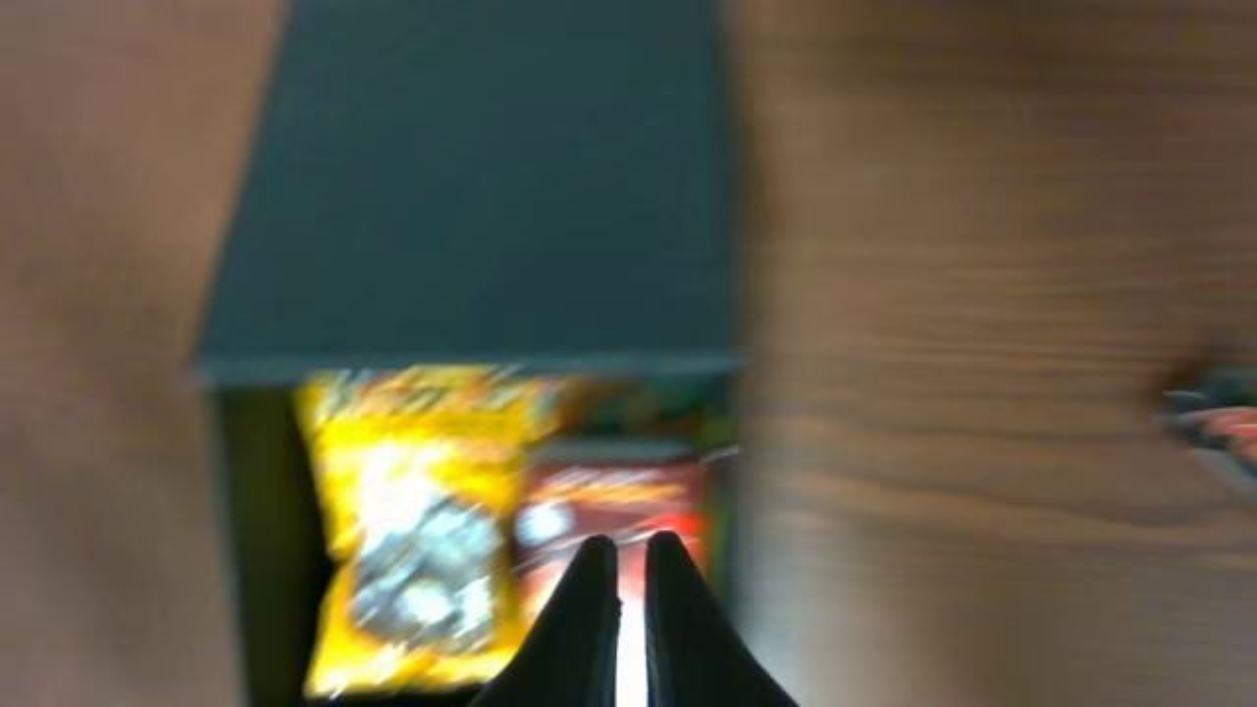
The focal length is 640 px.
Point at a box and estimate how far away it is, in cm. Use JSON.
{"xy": [482, 222], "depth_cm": 23.8}
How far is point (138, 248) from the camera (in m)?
0.318
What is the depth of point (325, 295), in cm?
23.7
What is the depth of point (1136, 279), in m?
0.257
